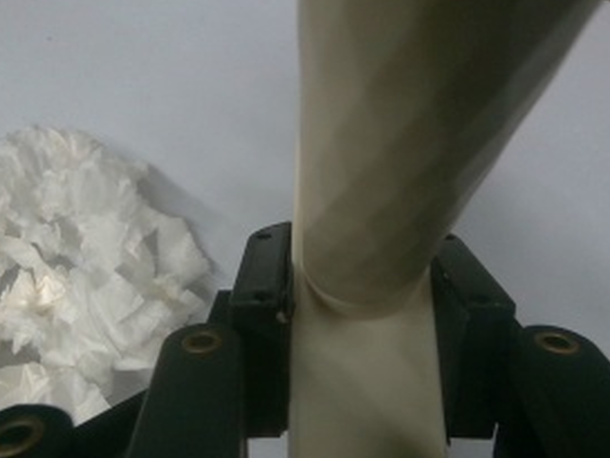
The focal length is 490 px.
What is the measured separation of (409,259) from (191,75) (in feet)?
0.633

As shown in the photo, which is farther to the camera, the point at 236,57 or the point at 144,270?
the point at 236,57

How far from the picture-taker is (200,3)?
25.5 centimetres

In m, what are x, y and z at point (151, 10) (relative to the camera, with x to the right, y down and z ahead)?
(-0.080, -0.114, 0.255)

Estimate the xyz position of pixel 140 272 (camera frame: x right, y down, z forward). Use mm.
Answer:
(-57, 15, 167)

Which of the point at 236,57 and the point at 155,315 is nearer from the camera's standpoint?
the point at 155,315

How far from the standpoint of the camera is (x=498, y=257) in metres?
0.186

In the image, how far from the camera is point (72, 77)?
0.239 metres

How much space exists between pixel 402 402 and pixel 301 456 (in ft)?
0.060

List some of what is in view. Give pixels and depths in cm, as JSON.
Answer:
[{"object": "brush handle", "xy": [377, 263], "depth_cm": 7.2}]

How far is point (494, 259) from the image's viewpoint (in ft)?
0.611

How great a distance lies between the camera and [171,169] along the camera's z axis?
0.212 metres

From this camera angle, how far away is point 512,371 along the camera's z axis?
0.070 meters

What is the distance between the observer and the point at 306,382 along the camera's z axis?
81 mm

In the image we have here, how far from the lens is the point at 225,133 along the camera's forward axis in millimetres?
219

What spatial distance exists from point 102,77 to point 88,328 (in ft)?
0.448

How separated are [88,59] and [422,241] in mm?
231

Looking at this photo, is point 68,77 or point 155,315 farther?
point 68,77
